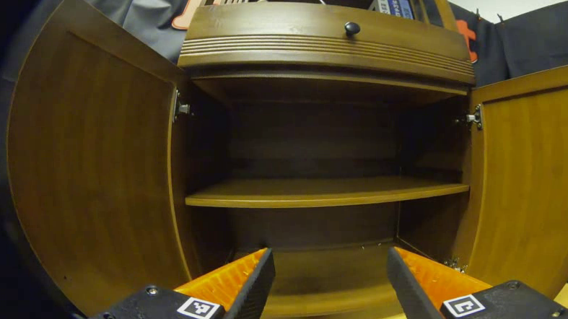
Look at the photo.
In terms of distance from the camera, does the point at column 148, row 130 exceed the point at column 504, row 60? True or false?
False
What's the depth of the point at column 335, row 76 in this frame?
31.8 cm
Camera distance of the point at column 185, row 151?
35.1 cm
